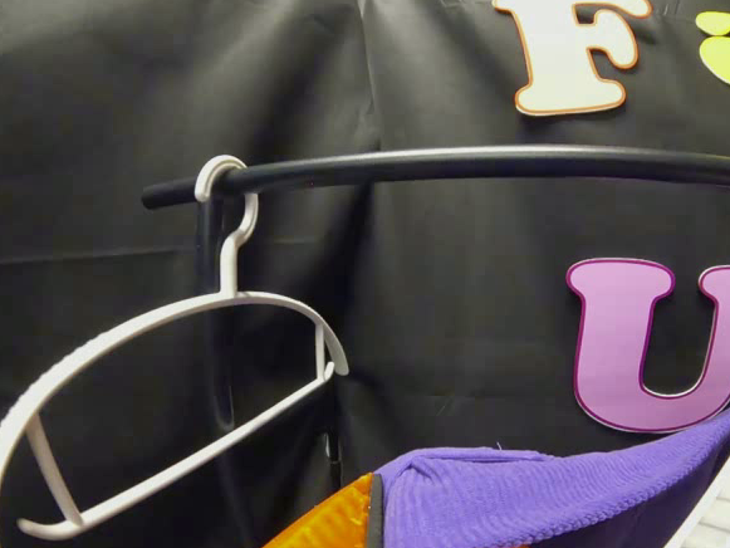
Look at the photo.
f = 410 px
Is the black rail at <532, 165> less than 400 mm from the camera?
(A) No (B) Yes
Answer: B
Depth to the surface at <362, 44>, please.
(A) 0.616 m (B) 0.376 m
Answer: A
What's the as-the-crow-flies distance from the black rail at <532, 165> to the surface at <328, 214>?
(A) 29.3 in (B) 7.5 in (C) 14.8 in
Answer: C
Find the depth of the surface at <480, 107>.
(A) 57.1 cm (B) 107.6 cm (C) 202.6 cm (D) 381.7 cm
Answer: A
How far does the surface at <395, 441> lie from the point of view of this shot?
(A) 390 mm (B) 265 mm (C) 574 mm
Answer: C
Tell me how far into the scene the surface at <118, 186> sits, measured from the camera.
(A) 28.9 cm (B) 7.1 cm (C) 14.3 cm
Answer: A
